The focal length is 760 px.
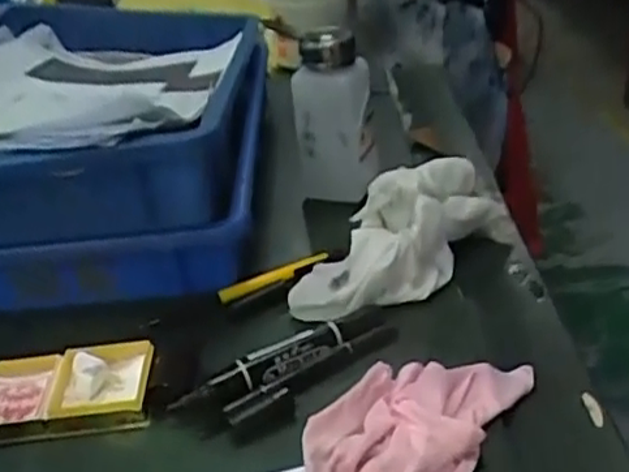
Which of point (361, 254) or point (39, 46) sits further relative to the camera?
point (39, 46)

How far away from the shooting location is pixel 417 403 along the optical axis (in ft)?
1.242

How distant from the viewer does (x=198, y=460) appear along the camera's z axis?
0.393m

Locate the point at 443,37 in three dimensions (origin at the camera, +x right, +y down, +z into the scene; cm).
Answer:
(21.1, -32.5, 124.1)

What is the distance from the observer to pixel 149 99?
22.61 inches

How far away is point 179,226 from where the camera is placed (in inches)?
18.12

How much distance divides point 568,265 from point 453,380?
126.3 cm

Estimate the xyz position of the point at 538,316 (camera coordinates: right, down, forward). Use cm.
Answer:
(13.9, 5.0, 47.0)

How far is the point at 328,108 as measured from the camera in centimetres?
53.3

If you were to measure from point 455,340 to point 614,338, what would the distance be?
1147 mm

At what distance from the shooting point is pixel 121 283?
492 millimetres

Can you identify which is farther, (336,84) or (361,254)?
(336,84)

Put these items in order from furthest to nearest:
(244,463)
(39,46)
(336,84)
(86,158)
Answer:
(39,46)
(336,84)
(86,158)
(244,463)

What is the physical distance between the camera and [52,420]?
0.411 meters

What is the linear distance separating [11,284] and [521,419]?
32.2cm

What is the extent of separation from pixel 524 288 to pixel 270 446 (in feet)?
0.669

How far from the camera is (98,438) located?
41.6cm

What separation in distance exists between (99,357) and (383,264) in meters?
0.177

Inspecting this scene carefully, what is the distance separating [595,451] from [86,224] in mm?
316

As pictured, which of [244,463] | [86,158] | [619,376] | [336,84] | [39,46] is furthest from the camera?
[619,376]

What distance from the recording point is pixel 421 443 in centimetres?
35.2

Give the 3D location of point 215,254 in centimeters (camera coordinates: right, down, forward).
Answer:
(-6.2, 1.2, 47.8)
